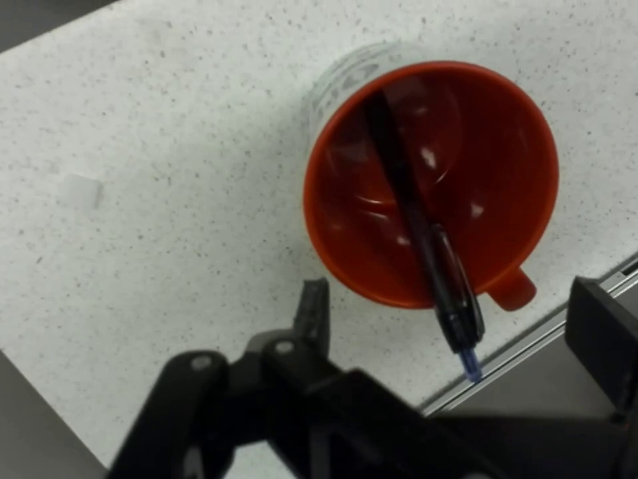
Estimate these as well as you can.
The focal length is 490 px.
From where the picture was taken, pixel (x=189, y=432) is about 91 mm away.
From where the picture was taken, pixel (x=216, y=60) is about 226 mm away.
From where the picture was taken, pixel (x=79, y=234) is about 262 mm away.
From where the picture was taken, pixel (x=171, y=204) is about 255 mm away.
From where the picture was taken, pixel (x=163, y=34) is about 222 mm away.
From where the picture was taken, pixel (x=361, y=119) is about 216 mm away.
